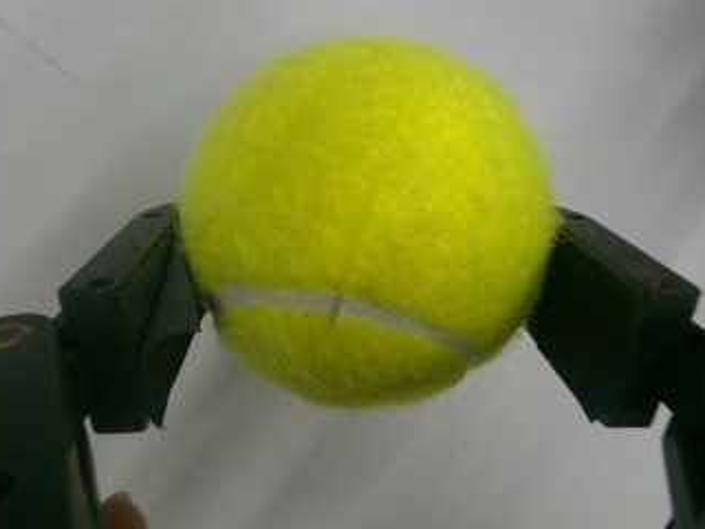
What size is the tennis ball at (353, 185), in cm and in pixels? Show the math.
Physical span: about 5.6 cm
Opposite edges: (294, 51), (443, 387)
Apparent span = sqrt((443 - 294)^2 + (387 - 51)^2) = 368 px
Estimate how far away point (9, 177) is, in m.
0.14
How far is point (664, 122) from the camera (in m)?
0.20
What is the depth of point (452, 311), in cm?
6.4
